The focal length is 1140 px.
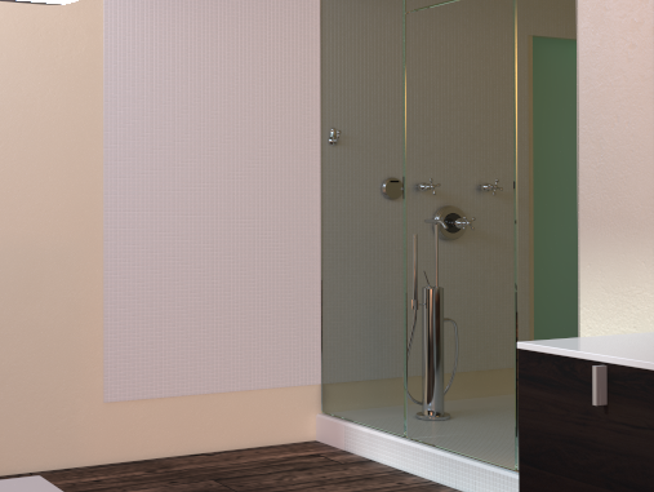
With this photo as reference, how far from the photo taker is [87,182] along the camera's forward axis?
4.73 meters

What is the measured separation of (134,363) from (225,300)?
1.64 ft

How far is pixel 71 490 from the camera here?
4396 mm

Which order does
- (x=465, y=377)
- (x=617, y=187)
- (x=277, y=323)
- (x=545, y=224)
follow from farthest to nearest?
(x=277, y=323)
(x=465, y=377)
(x=545, y=224)
(x=617, y=187)

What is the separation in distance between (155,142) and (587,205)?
2807 millimetres

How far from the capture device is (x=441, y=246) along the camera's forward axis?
179 inches

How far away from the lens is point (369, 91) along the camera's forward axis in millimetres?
4963

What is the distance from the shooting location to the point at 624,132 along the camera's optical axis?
2317 mm

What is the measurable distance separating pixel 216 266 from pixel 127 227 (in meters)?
0.46

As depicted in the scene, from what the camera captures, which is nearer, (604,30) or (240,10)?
(604,30)

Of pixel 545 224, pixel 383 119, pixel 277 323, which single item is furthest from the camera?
pixel 277 323

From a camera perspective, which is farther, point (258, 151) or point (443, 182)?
point (258, 151)

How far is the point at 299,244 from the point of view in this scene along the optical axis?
5.27 meters

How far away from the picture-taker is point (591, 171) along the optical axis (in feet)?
7.86

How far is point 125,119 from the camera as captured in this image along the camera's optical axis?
4.81 m

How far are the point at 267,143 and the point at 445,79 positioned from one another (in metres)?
1.01

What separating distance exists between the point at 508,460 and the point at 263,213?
5.27 feet

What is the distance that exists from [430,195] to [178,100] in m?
1.19

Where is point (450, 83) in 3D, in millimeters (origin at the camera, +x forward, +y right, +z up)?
(4481, 481, 635)

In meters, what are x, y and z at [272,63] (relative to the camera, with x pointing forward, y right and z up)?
(5.18, -0.25, 0.83)

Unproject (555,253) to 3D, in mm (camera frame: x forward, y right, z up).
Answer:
(4006, 784, -25)

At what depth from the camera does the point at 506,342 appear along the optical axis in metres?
4.24

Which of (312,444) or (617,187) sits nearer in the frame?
(617,187)
